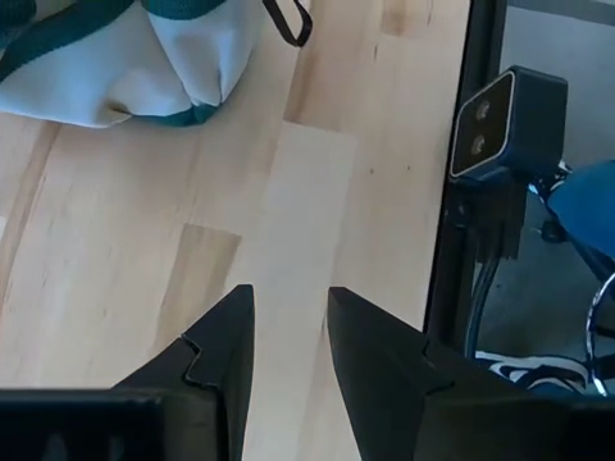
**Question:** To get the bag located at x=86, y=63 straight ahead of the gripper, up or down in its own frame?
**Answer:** up

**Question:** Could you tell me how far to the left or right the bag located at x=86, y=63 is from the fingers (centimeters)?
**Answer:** 8.3 centimeters to the left

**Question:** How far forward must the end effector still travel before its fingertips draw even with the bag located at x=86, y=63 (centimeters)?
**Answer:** 10.1 centimeters

